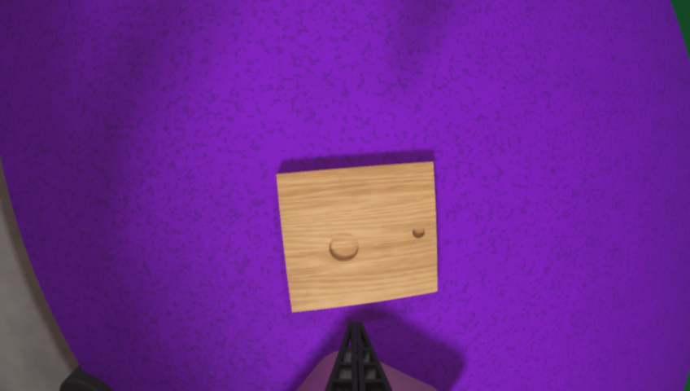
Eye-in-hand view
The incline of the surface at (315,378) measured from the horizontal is 90°.
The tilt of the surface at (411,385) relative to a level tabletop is 90°.
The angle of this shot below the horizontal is 80°.
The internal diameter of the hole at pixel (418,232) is 13 millimetres.
